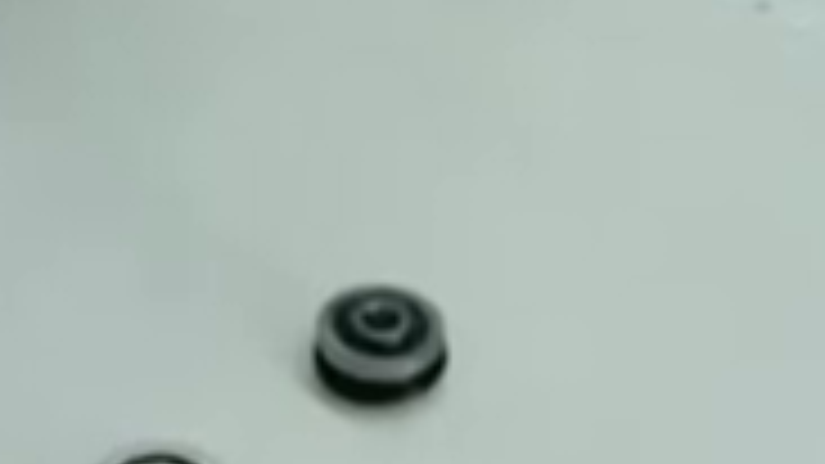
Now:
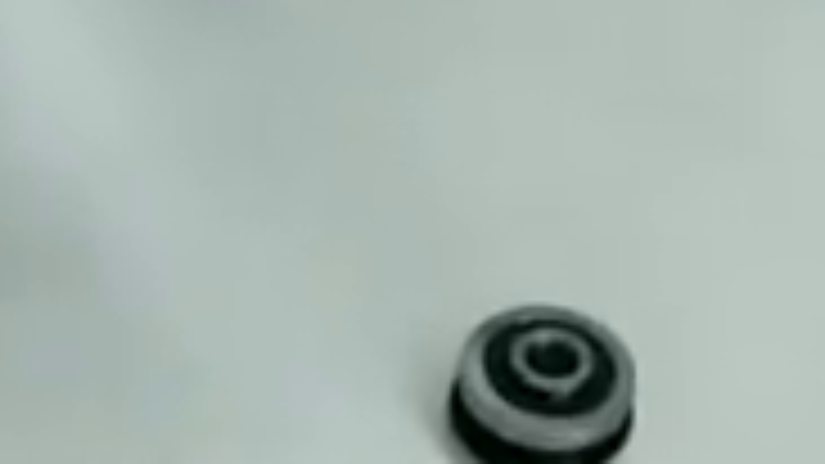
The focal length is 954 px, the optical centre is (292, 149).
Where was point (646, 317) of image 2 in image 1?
[443, 280]
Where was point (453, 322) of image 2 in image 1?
[301, 303]
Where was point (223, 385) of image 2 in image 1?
[142, 381]
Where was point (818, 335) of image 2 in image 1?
[577, 271]
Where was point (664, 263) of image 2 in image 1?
[449, 239]
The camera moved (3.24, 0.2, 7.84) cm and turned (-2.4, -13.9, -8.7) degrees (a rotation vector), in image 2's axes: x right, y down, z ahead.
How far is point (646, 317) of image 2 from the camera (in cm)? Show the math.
Same point in image 1: (443, 280)
Lens distortion: too large to triangulate
Estimated depth ≈ 24.7 cm
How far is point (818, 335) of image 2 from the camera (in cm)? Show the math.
Same point in image 1: (577, 271)
Lens distortion: too large to triangulate
Estimated depth ≈ 23.7 cm
